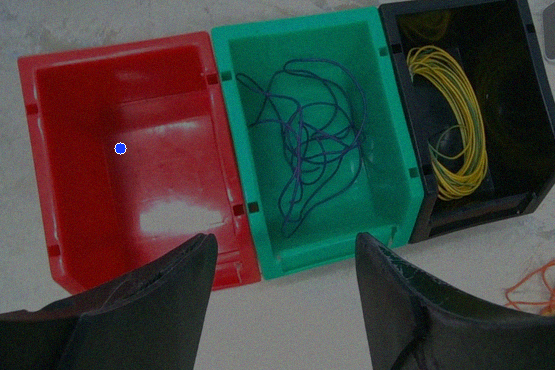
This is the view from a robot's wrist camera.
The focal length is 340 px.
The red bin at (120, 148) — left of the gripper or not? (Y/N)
Y.
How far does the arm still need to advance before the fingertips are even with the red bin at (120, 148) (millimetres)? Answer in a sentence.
The forward distance from the fingertips along the approach axis to the red bin at (120, 148) is 134 mm.
